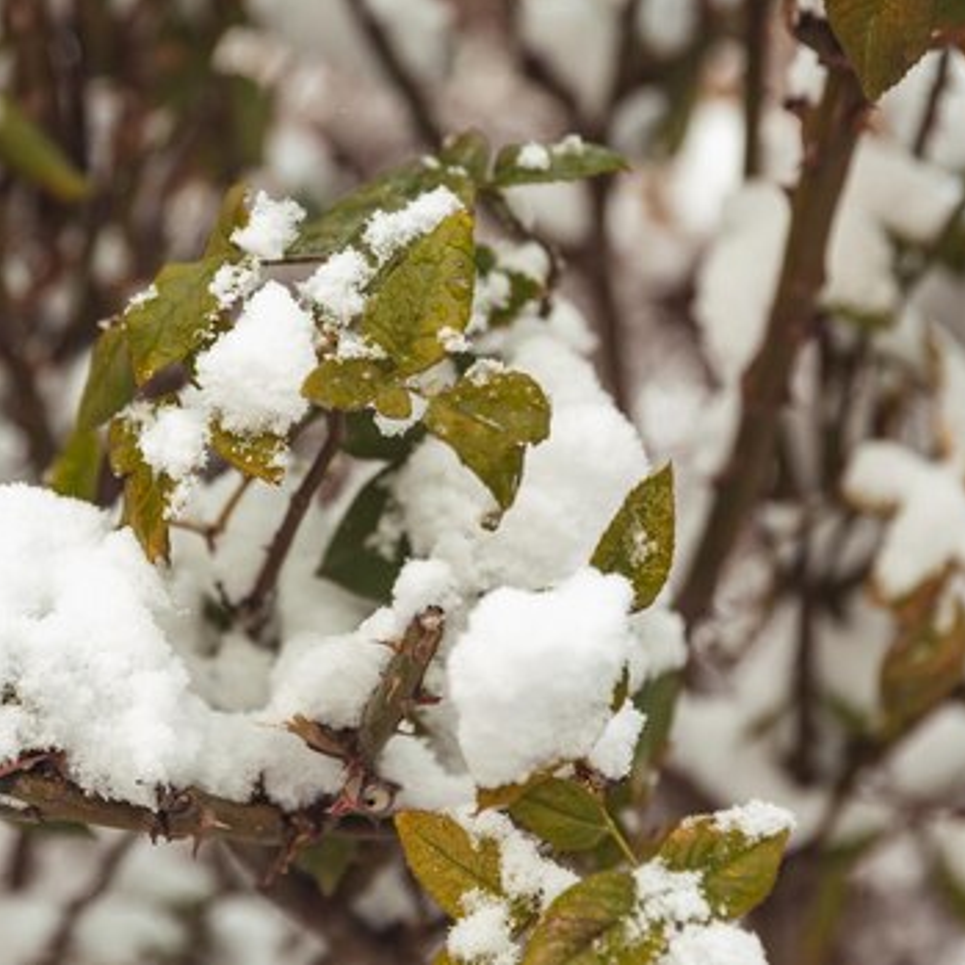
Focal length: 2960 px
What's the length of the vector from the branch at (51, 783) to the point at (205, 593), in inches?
4.8 inches

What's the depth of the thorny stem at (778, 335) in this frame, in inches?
36.9 inches

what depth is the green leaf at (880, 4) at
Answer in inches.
29.9 inches

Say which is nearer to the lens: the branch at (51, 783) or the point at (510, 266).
The branch at (51, 783)

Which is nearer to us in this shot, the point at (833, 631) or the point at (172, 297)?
The point at (172, 297)

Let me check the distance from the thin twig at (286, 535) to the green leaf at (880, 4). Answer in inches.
8.3 inches

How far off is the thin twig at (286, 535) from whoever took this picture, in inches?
31.8 inches

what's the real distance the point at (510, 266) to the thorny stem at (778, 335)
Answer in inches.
5.2 inches

